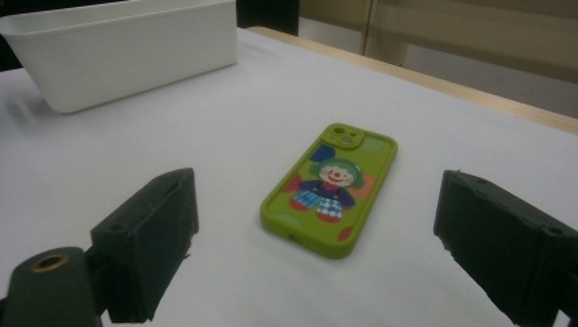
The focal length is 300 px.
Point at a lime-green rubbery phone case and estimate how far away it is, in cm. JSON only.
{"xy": [315, 207], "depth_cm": 22.7}
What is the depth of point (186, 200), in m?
0.086
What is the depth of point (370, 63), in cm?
54.4
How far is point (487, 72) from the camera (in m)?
2.061
